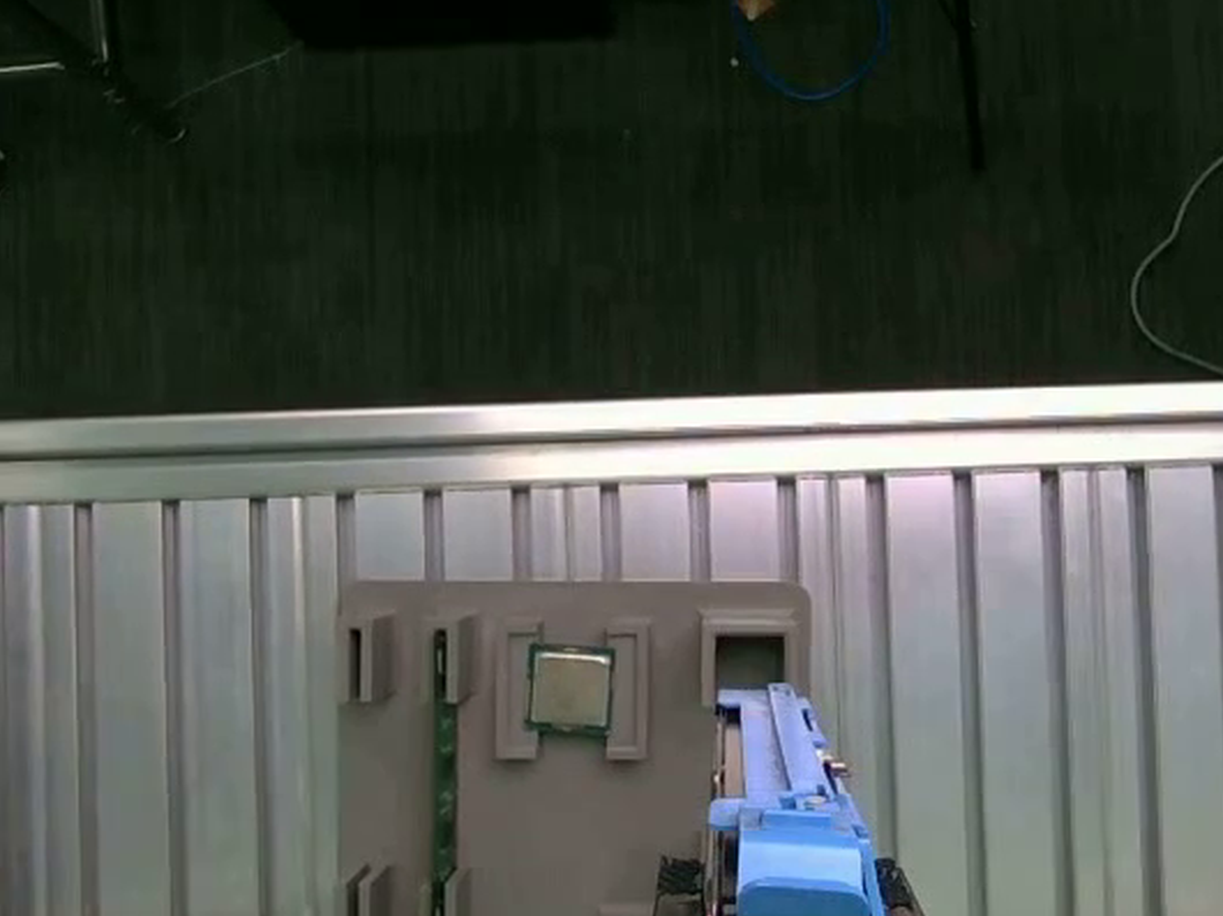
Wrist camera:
Measured across, the small square silver chip seen at (x=571, y=691) comes to 1.4 inches.
The distance of the green memory stick seen at (x=446, y=751) from the small square silver chip seen at (x=571, y=691) is about 2.3 inches.
